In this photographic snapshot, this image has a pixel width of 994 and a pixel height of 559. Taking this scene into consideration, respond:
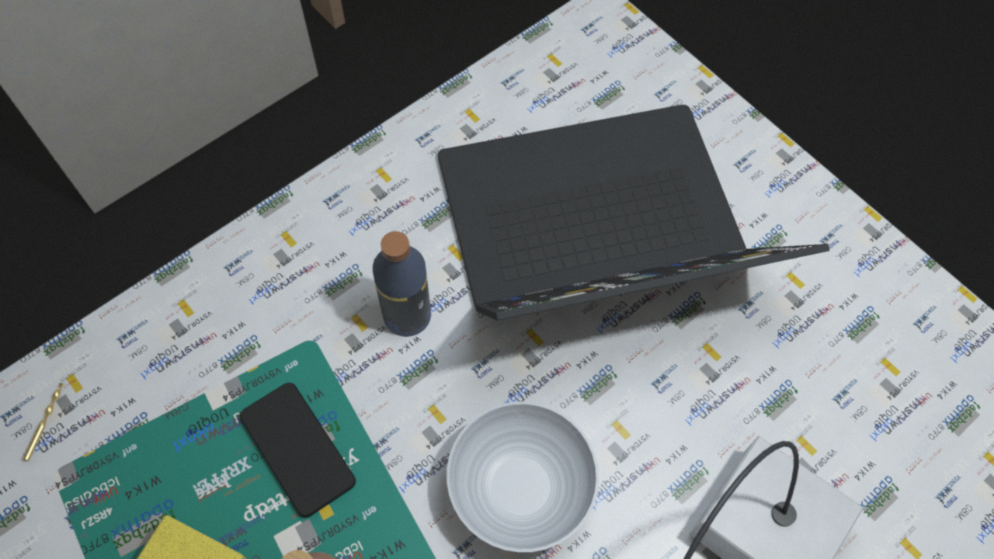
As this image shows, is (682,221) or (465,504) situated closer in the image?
(465,504)

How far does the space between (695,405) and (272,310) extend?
519mm

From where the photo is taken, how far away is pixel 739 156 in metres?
1.240

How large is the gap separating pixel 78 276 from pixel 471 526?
149.5cm

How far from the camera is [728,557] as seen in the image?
987mm

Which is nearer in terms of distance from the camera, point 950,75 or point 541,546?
point 541,546

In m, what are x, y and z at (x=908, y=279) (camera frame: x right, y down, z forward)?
(0.516, 0.000, 1.161)

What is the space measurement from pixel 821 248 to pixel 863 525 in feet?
1.051

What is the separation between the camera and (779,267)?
1166 millimetres

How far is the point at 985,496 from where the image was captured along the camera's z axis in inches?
40.93

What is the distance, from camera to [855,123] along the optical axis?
2.339m

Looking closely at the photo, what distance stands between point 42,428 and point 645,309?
715 mm

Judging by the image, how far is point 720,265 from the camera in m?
0.946

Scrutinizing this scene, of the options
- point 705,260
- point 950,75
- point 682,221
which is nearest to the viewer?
point 705,260

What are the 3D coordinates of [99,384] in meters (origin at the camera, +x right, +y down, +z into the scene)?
(-0.465, 0.123, 1.083)

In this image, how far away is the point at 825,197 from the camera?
1213mm

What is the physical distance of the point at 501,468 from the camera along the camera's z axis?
3.417ft
